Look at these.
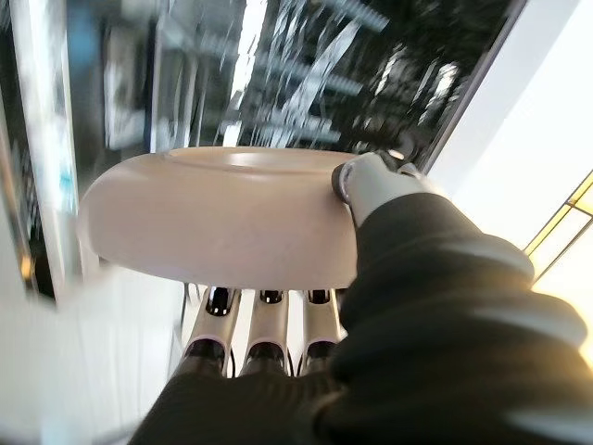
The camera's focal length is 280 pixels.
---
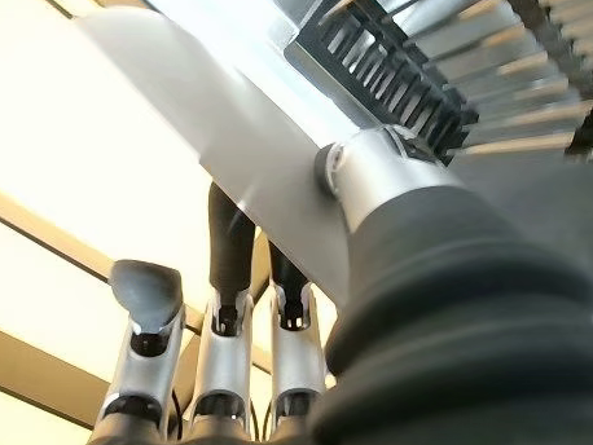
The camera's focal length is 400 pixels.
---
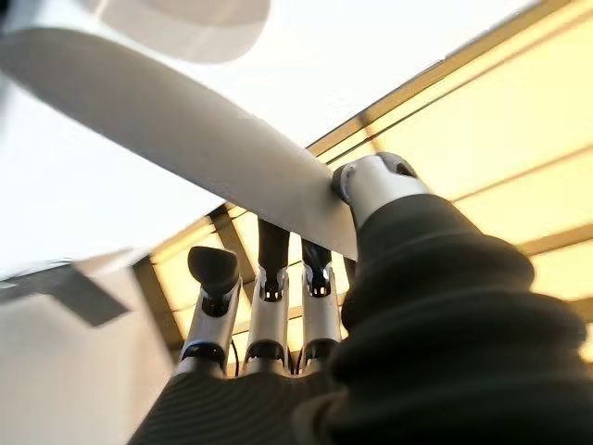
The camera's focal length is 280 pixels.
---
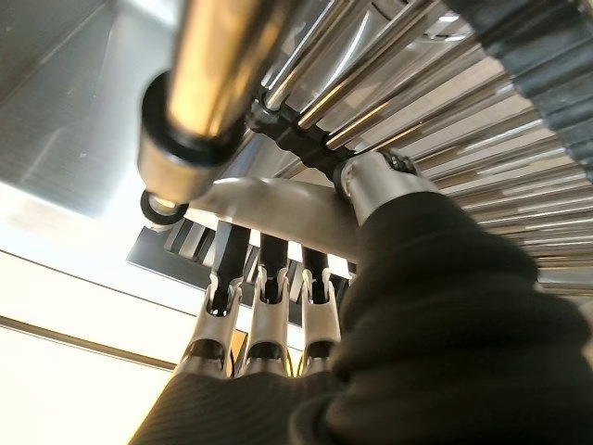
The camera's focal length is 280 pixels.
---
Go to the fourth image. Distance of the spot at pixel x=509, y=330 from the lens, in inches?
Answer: 1.7
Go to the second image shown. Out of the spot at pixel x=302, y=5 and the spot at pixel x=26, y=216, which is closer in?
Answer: spot at pixel x=302, y=5
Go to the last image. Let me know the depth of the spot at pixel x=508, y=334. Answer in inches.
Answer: 1.7
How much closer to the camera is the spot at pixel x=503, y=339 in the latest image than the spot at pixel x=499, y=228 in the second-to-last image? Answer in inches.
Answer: 21.2
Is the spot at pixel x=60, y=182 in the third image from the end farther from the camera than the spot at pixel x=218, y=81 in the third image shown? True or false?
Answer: True.
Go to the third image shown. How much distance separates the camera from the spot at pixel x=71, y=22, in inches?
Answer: 8.0
